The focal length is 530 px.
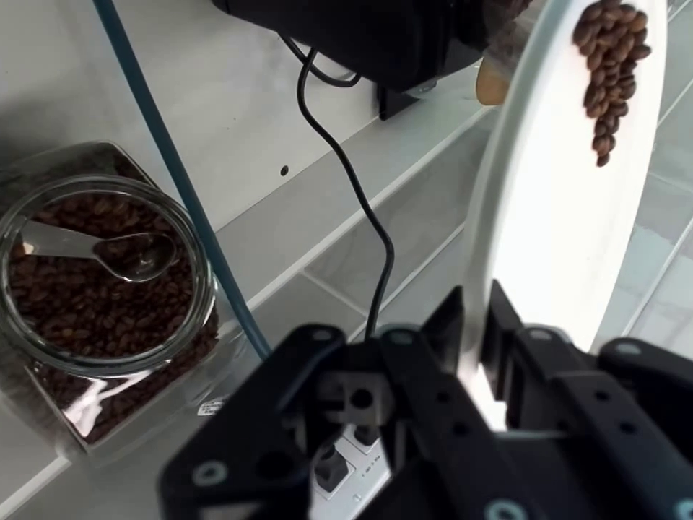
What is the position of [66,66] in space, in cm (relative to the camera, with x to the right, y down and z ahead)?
(-20.4, -14.2, 39.9)

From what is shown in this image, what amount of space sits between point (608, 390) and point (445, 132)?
67.0cm

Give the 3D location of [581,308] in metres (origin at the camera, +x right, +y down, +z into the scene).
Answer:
(0.112, 0.023, 0.247)

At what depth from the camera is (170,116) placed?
48.7 cm

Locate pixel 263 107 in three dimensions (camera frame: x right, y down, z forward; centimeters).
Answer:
(-8.7, -16.2, 56.8)

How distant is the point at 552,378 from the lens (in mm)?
103

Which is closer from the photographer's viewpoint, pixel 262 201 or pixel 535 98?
pixel 535 98

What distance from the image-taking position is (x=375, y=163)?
68.7cm

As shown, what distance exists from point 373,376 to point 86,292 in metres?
0.353

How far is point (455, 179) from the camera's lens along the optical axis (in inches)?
26.40

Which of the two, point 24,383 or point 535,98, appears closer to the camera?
point 535,98

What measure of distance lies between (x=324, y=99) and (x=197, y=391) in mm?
375

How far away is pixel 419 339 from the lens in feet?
0.400

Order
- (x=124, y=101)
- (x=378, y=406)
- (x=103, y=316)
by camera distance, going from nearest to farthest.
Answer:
(x=378, y=406)
(x=103, y=316)
(x=124, y=101)

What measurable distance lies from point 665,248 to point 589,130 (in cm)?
47.7

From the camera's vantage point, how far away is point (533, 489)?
81 mm

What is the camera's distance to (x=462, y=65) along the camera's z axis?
0.368m

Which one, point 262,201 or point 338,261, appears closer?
point 338,261

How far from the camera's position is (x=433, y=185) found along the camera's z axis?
0.663 meters

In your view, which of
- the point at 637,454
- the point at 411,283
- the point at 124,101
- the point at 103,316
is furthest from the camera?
the point at 411,283

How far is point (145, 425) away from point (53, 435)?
0.056 m

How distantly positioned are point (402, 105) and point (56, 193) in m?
0.508

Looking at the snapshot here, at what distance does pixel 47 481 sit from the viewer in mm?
447
